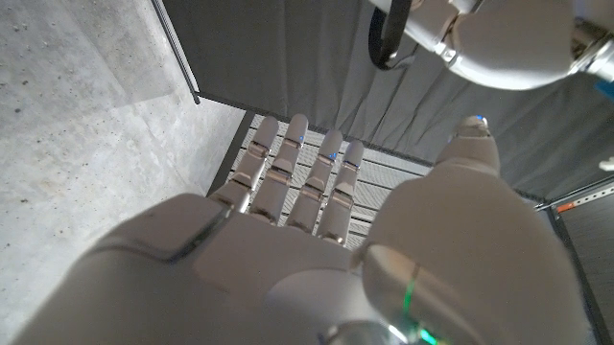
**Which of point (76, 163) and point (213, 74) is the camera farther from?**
Point (213, 74) is the farther one.

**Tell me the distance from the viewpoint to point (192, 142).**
I'd say 42.6 inches.

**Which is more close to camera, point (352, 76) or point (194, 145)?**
I'd say point (352, 76).

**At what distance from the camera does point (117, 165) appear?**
About 27.5 inches.

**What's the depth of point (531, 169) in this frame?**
Roughly 30.4 inches from the viewpoint.

